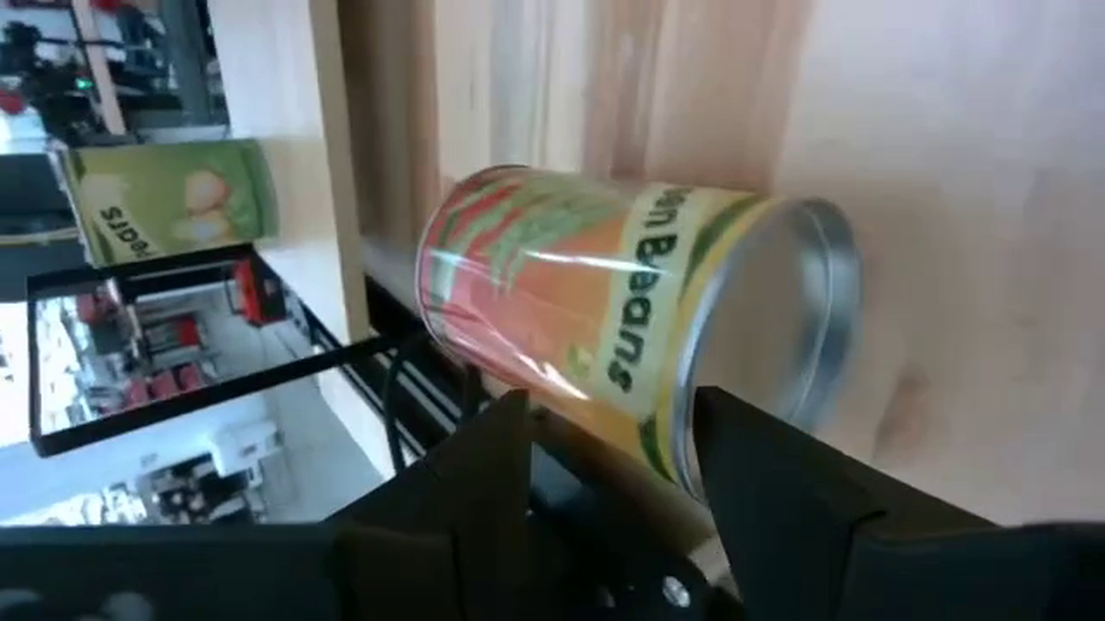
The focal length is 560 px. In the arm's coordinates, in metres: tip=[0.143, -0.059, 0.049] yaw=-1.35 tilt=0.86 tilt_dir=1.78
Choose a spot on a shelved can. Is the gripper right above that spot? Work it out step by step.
Shelved can: pixel (618, 292)
Going straight down, the gripper lands at: (614, 410)
Offset right in the image: about -0.004 m
Offset up in the image: about 0.022 m
Image right, in the arm's axes = (cos(yaw), sin(yaw)) = (cos(-1.35), sin(-1.35)) = (0.219, -0.976)
Image up, in the arm's axes = (-sin(yaw), cos(yaw)) = (0.976, 0.219)
Move = offset right * image right + offset up * image up = -0.004 * (0.219, -0.976) + 0.022 * (0.976, 0.219) = (0.021, 0.009) m
Target = tip + move = (0.143, -0.059) + (0.021, 0.009) = (0.164, -0.050) m
Length of the move = sqrt(0.021^2 + 0.009^2) = 0.023 m
Lined up (within 0.02 m)? 0.023 >= 0.02, so no
